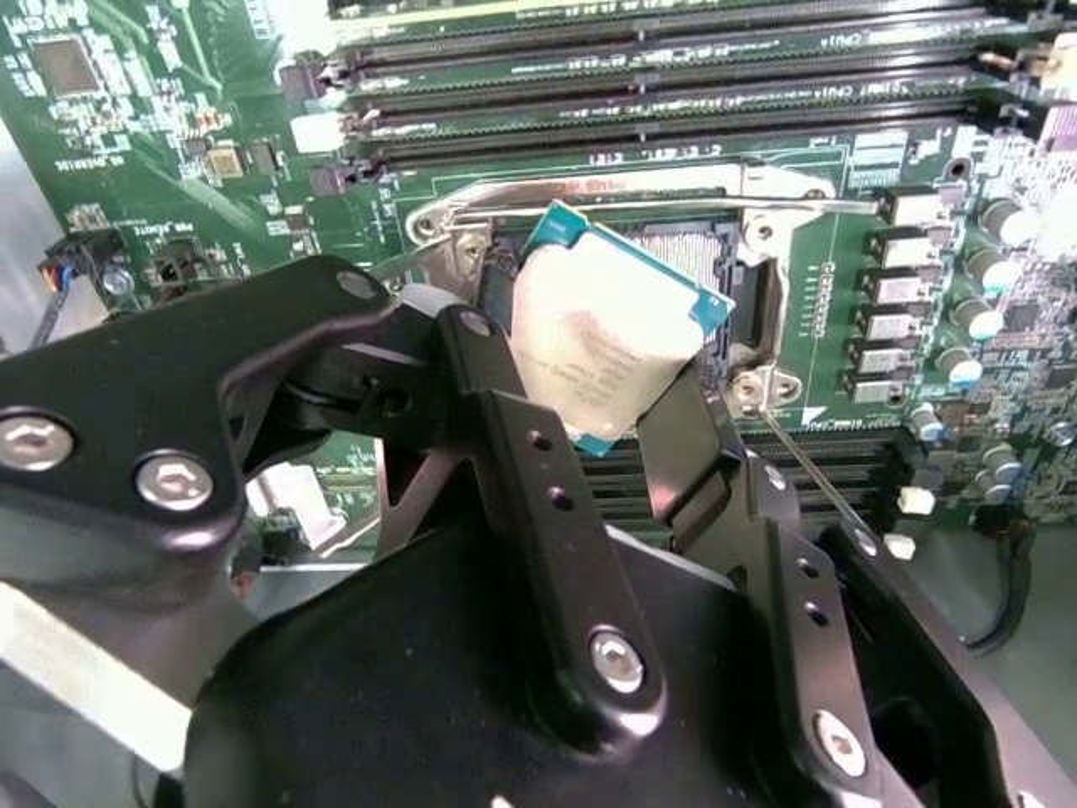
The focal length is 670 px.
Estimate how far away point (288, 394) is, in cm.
10.1
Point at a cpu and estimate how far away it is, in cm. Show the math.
Location: (610, 320)
Edges: (513, 290), (671, 383)
Size in pixels = sqrt((671 - 513)^2 + (383 - 290)^2) = 183 px
Actual size: about 4.2 cm
Distance from the camera = focal length * actual size / size in pixels = 670 * 4.2 / 183 = 15.4 cm
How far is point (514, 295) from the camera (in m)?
0.143
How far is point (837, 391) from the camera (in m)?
0.190
